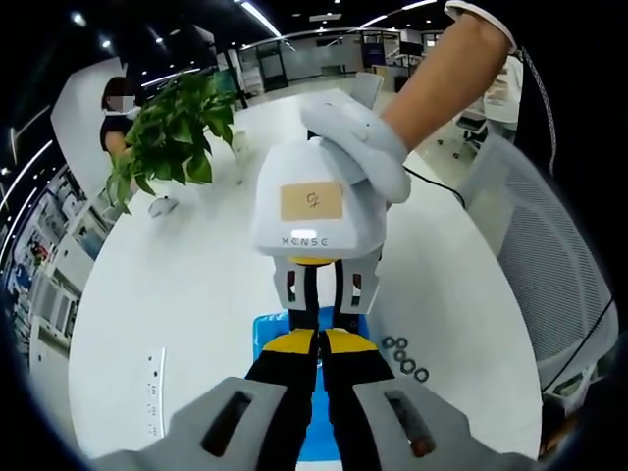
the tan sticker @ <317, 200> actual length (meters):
0.025
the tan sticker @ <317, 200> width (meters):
0.015
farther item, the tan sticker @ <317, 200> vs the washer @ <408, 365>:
washer
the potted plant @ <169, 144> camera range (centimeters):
32.1
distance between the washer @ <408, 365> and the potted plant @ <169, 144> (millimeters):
559
